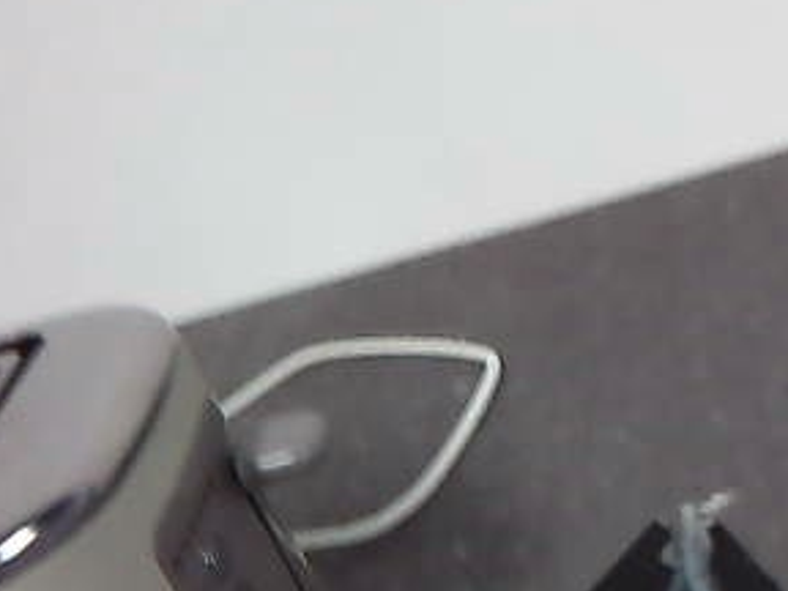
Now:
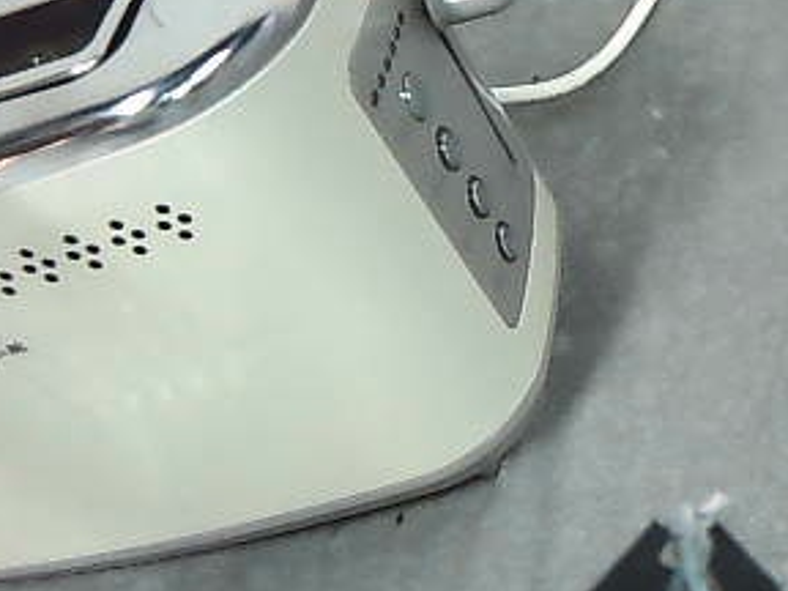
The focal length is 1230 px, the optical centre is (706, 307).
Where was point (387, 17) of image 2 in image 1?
[195, 483]
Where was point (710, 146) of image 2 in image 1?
[513, 585]
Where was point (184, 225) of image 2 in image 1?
out of view
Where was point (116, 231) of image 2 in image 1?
out of view
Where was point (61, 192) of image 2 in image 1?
out of view
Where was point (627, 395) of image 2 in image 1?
out of view
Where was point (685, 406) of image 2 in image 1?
out of view
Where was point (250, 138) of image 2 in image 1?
out of view
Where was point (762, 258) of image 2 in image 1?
out of view
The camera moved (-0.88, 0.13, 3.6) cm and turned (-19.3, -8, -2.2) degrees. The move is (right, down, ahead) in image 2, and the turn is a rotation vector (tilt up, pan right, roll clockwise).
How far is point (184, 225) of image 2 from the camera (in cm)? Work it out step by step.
Match in image 1: out of view, so can't triangulate
Depth by eye ≈ 31.5 cm
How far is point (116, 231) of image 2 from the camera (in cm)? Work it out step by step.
Match in image 1: out of view, so can't triangulate
Depth by eye ≈ 31.4 cm
